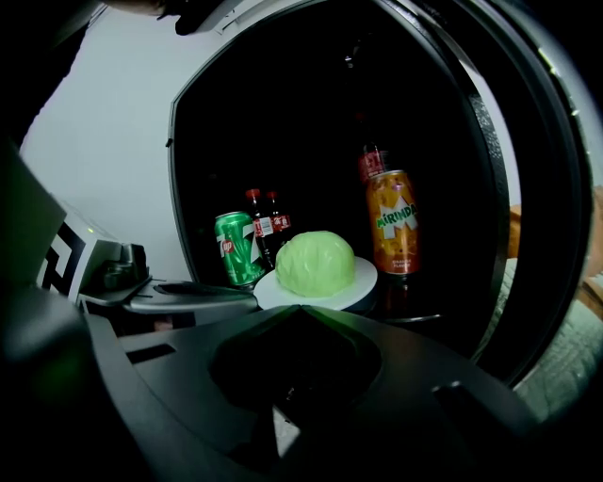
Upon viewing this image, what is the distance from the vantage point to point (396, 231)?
136 millimetres

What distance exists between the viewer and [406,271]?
13.6 cm

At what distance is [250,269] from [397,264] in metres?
0.202

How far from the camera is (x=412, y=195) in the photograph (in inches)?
4.88

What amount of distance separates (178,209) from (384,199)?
0.276 meters

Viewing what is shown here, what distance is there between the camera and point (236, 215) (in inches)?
8.15

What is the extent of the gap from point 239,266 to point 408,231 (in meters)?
0.227

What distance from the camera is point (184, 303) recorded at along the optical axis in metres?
0.080

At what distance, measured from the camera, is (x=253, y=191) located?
268 millimetres

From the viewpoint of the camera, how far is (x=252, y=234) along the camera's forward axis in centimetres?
21.9

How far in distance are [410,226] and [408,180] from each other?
0.049m

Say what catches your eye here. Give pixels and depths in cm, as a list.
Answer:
- orange can (394, 222): 13.5 cm

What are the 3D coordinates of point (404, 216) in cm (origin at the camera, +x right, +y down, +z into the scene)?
(10.6, -2.4, 12.8)

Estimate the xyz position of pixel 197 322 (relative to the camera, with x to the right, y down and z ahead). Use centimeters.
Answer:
(-8.0, 6.4, 8.5)

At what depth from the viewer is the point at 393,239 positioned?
139 mm
